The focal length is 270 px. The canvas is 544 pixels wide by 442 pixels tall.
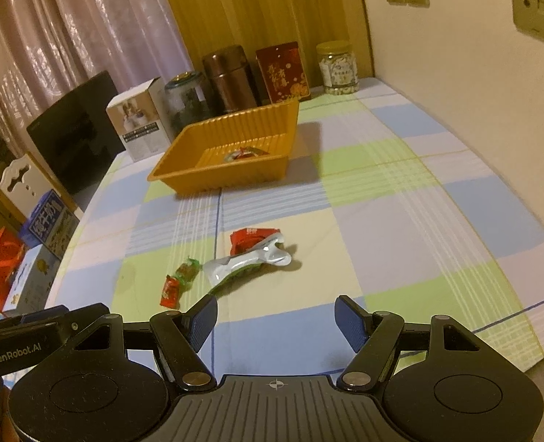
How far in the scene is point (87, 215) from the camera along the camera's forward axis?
0.58 m

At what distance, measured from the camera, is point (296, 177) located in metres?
0.45

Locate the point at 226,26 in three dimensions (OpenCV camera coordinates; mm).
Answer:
(-124, -522, 589)

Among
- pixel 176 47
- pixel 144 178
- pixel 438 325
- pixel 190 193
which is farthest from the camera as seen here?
pixel 176 47

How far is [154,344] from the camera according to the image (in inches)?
3.13

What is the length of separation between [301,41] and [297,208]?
540 mm

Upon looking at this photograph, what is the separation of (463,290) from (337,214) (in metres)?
0.20

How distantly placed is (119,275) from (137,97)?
438mm

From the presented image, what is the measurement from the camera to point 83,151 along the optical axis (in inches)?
32.64

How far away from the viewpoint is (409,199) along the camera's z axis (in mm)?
355

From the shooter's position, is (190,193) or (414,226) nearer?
(414,226)

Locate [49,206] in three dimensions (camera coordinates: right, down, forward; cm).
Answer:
(-85.7, -6.9, 79.4)

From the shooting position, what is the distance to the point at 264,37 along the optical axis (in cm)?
62.3

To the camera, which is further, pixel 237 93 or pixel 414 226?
pixel 237 93

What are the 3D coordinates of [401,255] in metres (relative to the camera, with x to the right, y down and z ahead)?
(0.154, 0.040, 0.298)

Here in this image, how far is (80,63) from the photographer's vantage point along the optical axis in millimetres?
1151

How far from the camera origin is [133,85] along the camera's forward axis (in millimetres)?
1352

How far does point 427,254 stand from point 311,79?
25.02 inches

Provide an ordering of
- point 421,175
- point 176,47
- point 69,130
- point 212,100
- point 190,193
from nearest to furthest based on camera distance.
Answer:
point 421,175
point 190,193
point 212,100
point 69,130
point 176,47

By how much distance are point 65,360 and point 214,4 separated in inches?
30.91

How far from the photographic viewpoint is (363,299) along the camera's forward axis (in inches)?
10.77

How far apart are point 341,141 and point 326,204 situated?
176 millimetres

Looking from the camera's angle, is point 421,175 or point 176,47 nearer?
point 421,175
